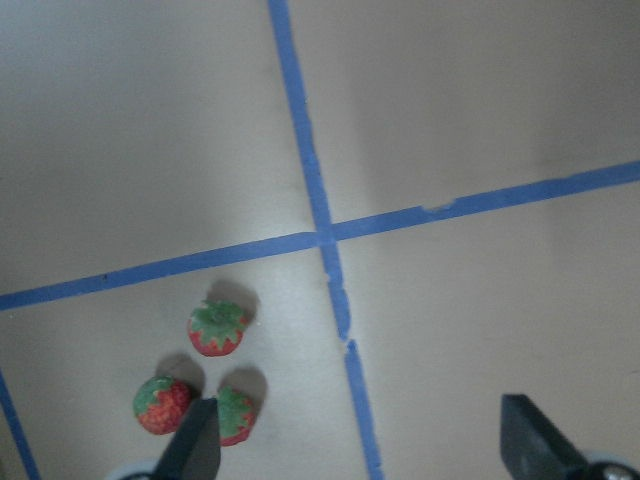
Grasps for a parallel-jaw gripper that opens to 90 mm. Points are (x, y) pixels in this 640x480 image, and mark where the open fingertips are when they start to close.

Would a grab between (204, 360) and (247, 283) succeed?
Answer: Yes

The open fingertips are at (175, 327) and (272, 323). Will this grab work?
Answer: Yes

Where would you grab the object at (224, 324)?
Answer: [[187, 290], [255, 352]]

